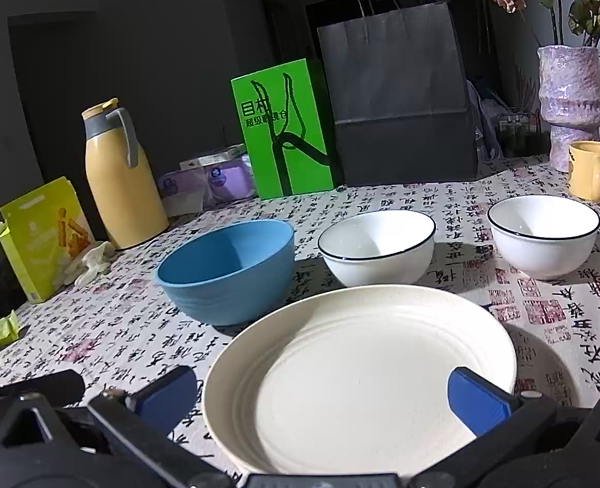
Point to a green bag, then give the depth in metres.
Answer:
(287, 133), 0.780 metres

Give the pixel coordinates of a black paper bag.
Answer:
[400, 97]

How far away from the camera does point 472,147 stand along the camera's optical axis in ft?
2.074

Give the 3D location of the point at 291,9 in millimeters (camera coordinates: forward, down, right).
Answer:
(3973, -2797, -144)

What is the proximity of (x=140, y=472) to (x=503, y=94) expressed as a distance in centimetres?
333.8

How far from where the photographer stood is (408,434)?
216 mm

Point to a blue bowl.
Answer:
[230, 268]

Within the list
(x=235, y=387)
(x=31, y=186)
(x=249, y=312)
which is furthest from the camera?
(x=31, y=186)

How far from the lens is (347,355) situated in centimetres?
29.1

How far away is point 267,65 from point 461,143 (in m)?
3.256

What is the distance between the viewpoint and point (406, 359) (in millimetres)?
273

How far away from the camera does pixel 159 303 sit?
495 millimetres

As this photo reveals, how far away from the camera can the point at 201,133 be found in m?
3.138

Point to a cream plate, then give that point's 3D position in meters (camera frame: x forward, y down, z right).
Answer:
[375, 345], at (0.293, 0.080, 0.059)

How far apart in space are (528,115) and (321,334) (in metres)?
2.229

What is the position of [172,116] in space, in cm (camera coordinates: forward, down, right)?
(310.8, -111.9, -111.2)

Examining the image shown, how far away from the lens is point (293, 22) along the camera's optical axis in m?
4.038

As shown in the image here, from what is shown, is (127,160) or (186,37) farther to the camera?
(186,37)

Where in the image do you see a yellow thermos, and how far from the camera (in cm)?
(121, 180), 74.5 cm

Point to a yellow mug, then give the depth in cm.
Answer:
(595,172), 42.0 cm

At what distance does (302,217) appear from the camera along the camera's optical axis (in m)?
0.674

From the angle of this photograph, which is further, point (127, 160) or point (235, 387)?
point (127, 160)

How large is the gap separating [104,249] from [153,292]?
291 mm
